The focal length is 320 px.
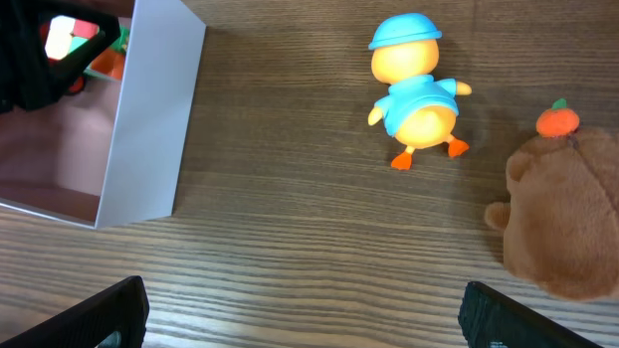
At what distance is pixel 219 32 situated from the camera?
0.31 meters

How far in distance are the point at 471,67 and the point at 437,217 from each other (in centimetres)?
12.9

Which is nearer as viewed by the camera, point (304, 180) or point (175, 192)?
point (304, 180)

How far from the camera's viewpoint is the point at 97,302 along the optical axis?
73mm

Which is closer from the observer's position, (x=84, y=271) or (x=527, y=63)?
(x=527, y=63)

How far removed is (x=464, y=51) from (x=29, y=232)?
1.543 feet

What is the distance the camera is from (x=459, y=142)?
25.3cm

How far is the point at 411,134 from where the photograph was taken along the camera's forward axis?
236mm

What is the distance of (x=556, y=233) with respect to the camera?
19.5 centimetres

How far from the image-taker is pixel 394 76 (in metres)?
0.25

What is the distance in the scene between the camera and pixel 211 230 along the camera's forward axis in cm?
30.7

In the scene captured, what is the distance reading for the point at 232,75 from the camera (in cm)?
30.6

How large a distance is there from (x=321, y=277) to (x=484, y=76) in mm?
220

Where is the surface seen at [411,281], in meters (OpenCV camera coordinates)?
(0.087, 0.092, 0.273)

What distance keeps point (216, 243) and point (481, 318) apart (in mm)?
260

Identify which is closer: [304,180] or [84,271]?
[304,180]

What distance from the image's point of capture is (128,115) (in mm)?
233

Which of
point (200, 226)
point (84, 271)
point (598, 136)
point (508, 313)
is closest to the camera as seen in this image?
point (508, 313)

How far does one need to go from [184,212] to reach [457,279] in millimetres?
253

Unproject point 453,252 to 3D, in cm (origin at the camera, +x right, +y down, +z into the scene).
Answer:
(12.0, 6.5, 26.8)

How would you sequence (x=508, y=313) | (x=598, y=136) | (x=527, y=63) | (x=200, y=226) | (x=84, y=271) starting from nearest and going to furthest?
1. (x=508, y=313)
2. (x=598, y=136)
3. (x=527, y=63)
4. (x=200, y=226)
5. (x=84, y=271)

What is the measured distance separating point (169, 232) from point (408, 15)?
0.28 metres

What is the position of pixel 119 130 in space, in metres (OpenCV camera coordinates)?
(-0.134, -0.031, 0.227)
